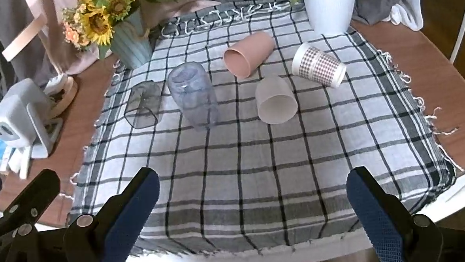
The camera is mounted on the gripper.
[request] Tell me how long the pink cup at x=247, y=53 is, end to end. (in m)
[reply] 0.119 m
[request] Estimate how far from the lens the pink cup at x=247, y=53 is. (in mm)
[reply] 489 mm
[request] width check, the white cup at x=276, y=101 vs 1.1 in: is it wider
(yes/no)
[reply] yes
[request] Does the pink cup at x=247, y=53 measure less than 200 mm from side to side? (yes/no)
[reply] yes
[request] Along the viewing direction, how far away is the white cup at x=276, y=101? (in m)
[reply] 0.398 m
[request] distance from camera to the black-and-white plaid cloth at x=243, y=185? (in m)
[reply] 0.361 m
